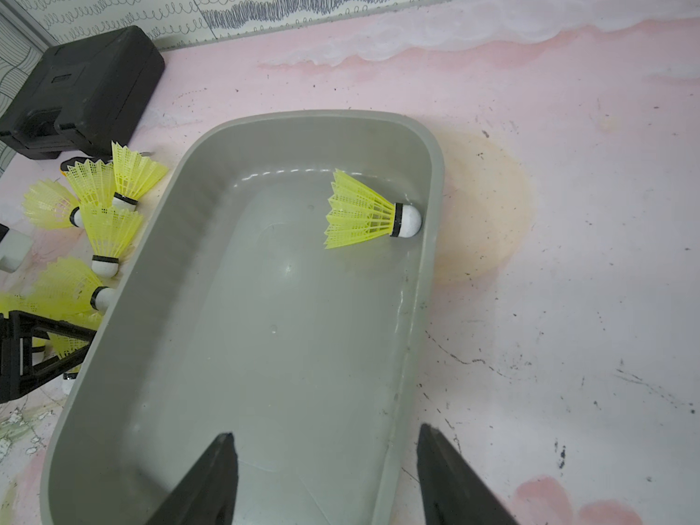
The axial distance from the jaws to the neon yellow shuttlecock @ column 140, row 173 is 12.9 in.
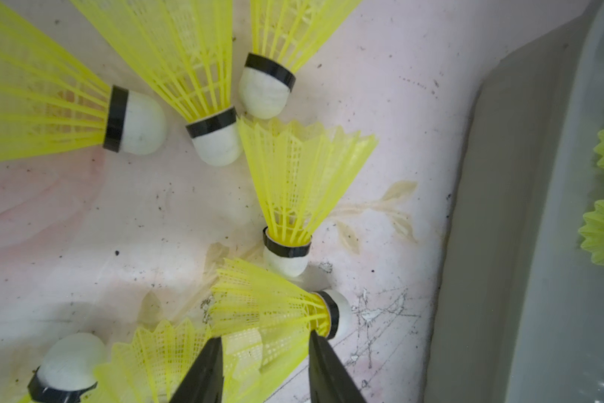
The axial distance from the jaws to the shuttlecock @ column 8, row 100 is 1.0 in.
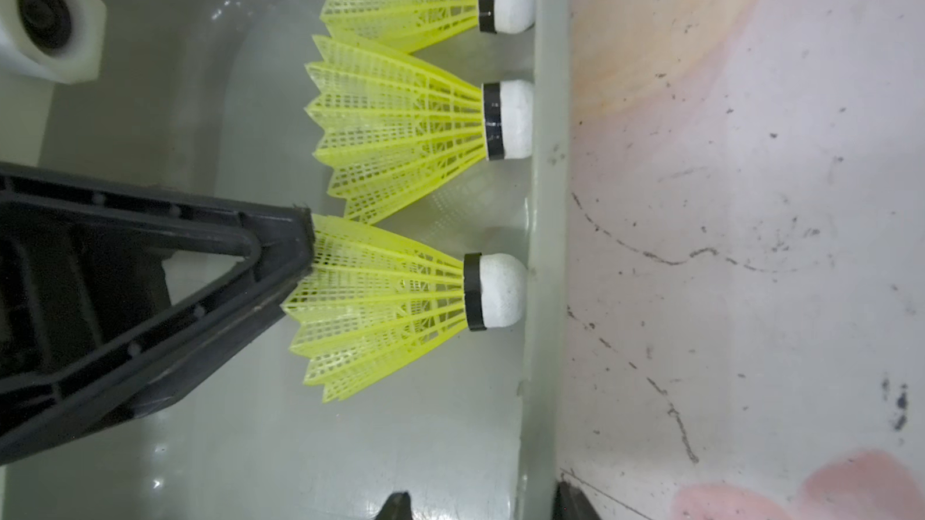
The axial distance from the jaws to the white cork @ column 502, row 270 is 2.3 in.
